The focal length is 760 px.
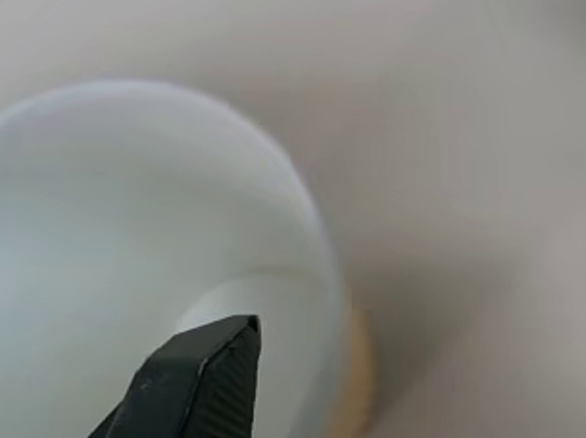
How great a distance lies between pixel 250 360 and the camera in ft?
0.315

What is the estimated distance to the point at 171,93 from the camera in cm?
11.6

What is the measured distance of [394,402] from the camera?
0.171m

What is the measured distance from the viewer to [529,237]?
177 mm

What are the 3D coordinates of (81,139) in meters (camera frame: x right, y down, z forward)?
(-0.034, -0.013, 0.127)

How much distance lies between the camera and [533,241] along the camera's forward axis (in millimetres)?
177

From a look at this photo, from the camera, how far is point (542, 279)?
0.173m

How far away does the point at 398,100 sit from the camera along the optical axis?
19.8 centimetres

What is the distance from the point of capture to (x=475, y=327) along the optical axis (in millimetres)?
173

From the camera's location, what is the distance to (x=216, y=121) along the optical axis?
4.63 inches
